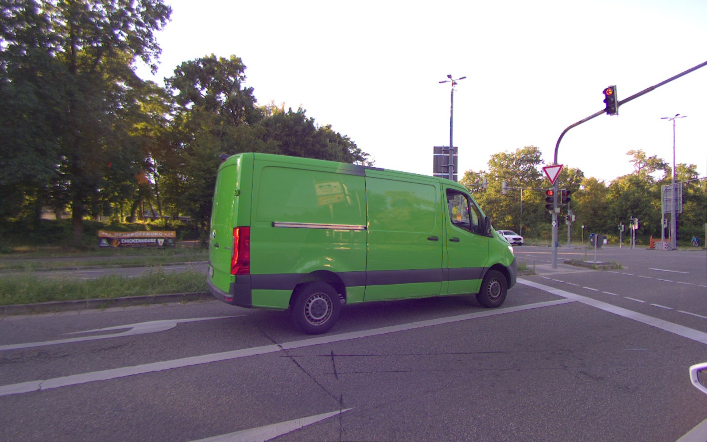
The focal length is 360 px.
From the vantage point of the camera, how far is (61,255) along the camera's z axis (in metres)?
16.8

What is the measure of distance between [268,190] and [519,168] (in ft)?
261

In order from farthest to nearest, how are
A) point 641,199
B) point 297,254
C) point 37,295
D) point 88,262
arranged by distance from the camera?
point 641,199, point 88,262, point 37,295, point 297,254

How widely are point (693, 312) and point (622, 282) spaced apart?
382 cm

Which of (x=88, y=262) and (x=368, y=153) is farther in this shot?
(x=368, y=153)

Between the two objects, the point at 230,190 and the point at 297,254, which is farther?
the point at 297,254

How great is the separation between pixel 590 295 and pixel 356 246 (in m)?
5.96

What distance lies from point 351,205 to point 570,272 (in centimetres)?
1006

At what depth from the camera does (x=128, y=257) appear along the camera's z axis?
15411 millimetres

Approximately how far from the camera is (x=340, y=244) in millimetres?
5106

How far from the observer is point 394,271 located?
218 inches

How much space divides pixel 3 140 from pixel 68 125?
294 centimetres

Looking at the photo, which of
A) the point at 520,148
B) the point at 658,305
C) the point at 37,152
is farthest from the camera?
the point at 520,148

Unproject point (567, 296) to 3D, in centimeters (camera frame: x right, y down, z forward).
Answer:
(446, 148, 765)

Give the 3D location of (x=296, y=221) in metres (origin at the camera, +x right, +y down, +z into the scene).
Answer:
(-0.80, -0.03, 4.81)

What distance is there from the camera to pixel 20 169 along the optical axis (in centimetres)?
1539

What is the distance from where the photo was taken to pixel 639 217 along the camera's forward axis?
5674 centimetres

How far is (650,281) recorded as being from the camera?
33.2ft

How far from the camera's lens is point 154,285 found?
6.78 metres

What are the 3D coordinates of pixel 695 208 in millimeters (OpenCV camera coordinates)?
(58144, -2549, 62175)

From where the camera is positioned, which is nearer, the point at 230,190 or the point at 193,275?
the point at 230,190

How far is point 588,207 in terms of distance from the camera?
6268 centimetres

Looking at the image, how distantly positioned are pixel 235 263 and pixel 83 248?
20437mm
